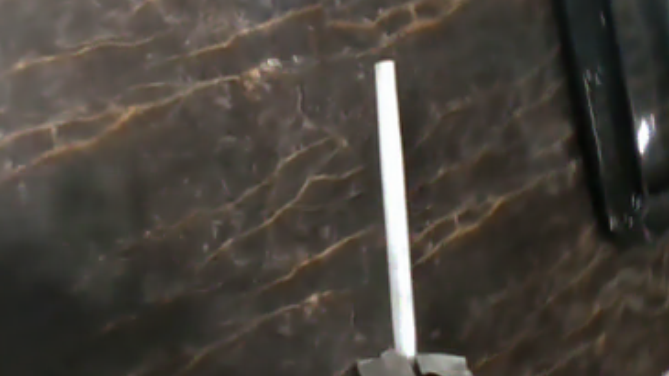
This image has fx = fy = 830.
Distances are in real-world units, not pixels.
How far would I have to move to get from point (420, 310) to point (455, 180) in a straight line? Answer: 10 centimetres
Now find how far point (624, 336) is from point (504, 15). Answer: 30 centimetres
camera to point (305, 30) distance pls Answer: 51 centimetres
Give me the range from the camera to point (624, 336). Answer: 73 centimetres
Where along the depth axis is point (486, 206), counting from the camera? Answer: 62 centimetres
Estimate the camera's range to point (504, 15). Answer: 61 centimetres
